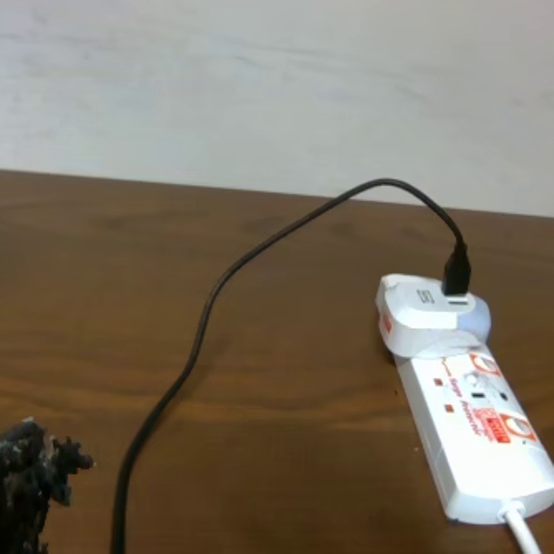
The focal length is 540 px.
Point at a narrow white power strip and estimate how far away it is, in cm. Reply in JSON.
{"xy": [498, 480], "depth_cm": 27.6}
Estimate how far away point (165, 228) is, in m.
0.52
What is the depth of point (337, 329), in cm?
41.1
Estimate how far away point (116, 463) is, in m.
0.28
